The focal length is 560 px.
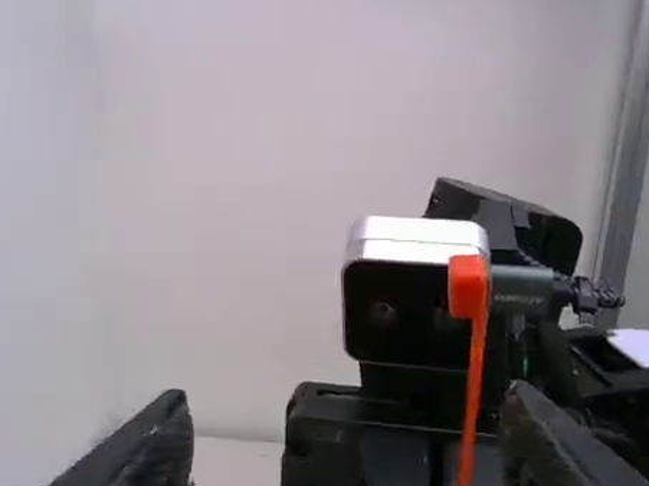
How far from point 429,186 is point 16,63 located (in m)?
0.582

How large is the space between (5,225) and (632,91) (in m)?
0.863

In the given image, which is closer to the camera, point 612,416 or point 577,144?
point 612,416

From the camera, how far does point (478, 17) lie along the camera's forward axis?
2.604ft

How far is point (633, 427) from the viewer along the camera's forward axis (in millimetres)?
267

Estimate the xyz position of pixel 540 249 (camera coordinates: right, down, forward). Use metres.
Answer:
(0.100, 0.003, 0.256)

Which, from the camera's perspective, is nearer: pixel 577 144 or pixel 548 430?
pixel 548 430

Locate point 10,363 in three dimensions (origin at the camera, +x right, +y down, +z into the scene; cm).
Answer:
(-39.2, 14.9, 72.1)

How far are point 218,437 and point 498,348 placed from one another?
92.0cm

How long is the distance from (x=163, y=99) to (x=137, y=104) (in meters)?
0.042

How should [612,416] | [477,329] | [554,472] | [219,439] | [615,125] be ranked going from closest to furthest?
[554,472]
[477,329]
[612,416]
[615,125]
[219,439]

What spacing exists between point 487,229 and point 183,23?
774mm

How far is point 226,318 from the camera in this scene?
0.955 meters

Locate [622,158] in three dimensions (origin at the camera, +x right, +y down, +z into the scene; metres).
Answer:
(0.446, -0.126, 0.816)

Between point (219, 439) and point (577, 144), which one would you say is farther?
point (219, 439)

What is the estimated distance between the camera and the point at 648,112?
0.791 metres

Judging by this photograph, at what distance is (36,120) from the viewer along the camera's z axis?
28.67 inches

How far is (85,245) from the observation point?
2.895 feet

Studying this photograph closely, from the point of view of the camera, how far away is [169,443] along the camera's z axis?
0.084 m

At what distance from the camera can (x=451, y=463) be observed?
0.166m

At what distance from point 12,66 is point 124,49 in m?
0.206

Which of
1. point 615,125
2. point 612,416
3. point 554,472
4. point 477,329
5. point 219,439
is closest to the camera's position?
point 554,472

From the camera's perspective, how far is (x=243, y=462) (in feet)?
3.095
